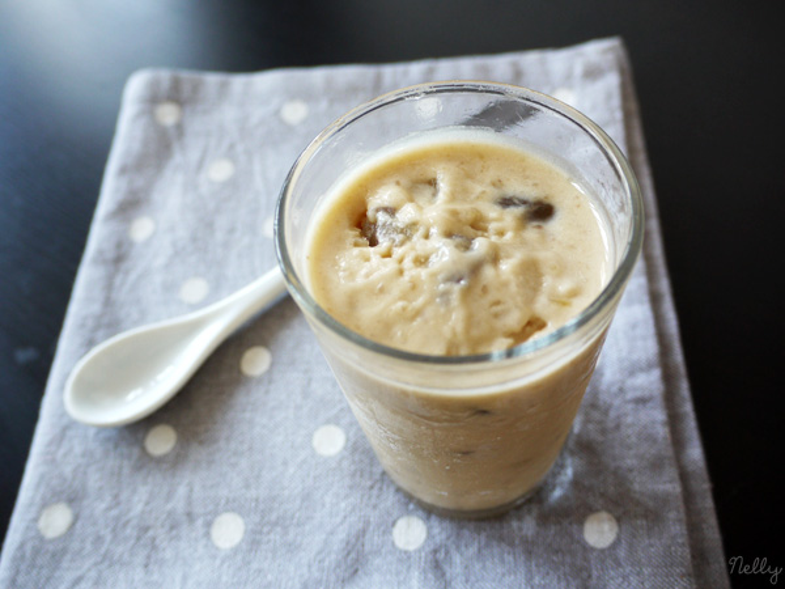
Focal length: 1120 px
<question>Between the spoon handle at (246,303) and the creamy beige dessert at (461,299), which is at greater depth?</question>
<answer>spoon handle</answer>
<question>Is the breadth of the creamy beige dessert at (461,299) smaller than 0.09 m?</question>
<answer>yes</answer>
